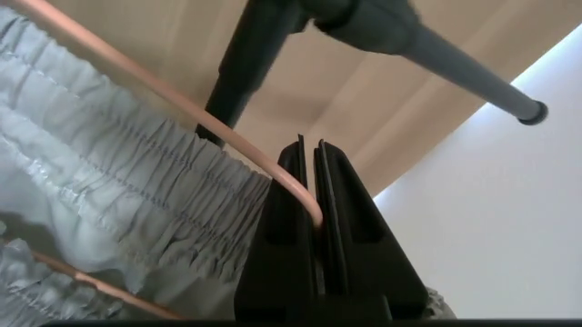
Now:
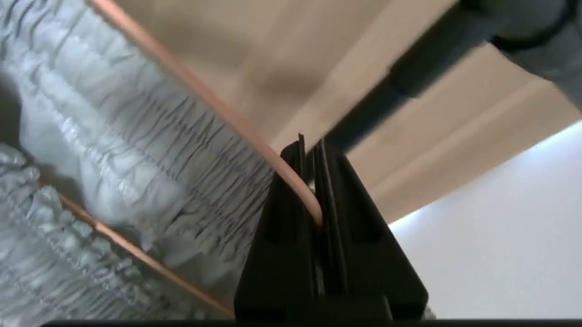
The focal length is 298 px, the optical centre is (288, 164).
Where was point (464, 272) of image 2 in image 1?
[434, 242]
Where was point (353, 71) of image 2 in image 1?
[286, 64]
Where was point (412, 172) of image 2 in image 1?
[369, 154]
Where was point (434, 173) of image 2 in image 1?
[390, 151]
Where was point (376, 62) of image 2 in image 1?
[308, 52]
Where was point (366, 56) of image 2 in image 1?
[296, 48]
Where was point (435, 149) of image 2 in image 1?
[386, 128]
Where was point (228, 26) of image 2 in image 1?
[140, 38]
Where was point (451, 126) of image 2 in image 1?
[395, 104]
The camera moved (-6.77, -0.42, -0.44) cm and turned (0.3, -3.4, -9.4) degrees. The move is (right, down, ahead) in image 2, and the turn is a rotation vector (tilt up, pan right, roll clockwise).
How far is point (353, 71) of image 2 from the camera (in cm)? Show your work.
In image 1: (286, 64)
Lens distortion: small
Without the rotation = (286, 64) rotated by (-0.3, 3.4, 9.4) degrees = (320, 68)
Disparity in x = 320 - 353 = -33 px
Pixels from centre = 320 - 288 = 32 px
Depth = (focal length * move right - pixels from centre * move ahead) / disparity = (298 * (-6.77) - 32 * (-0.44)) / (-33) = (-2017.46 - (-14.08)) / (-33) = -2003.38 / (-33) = 60.7 cm
